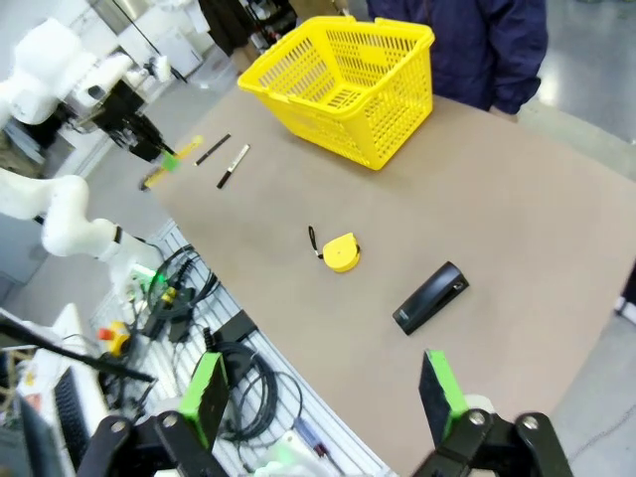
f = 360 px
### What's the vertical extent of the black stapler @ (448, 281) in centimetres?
5.1

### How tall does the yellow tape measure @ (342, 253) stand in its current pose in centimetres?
2.4

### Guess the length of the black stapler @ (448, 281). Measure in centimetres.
11.1

